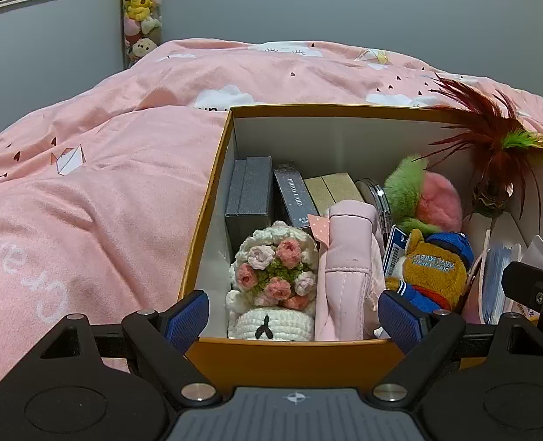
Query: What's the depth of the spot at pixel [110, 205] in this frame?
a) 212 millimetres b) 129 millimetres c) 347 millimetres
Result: a
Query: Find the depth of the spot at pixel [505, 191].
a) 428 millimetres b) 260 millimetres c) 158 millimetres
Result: b
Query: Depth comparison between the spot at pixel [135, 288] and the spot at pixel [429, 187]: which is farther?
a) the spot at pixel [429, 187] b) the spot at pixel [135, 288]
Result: a
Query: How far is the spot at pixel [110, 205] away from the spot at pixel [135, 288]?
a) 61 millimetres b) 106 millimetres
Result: a
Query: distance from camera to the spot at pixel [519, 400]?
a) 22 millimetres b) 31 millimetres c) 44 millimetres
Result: c
